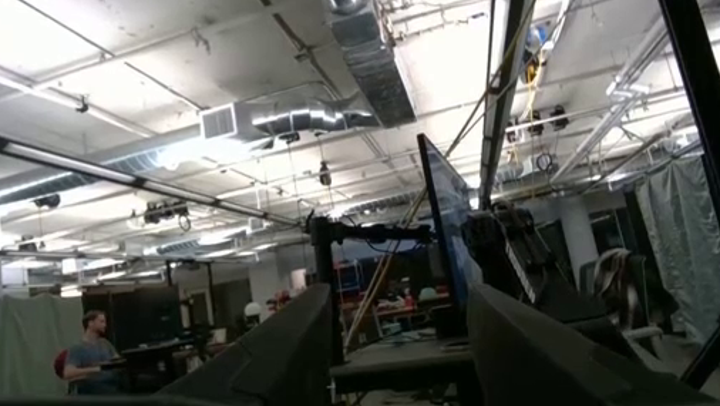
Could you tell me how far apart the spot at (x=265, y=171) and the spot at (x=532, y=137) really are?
Approx. 3.05m.
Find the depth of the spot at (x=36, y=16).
Approx. 2.66m.
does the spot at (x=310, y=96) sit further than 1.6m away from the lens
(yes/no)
Yes.
